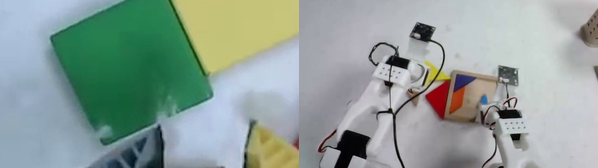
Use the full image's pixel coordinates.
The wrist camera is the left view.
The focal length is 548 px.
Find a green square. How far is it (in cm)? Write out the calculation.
Location: (129, 62)
Endpoints: (75, 94), (187, 38)
Apparent size = sqrt((187 - 75)^2 + (94 - 38)^2) = 125 px
Real size: about 3.6 cm
Depth = focal length * real size / apparent size = 548 * 3.6 / 125 = 15.8 cm
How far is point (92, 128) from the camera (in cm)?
16.0
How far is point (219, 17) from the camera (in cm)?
15.5
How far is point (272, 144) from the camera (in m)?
0.128
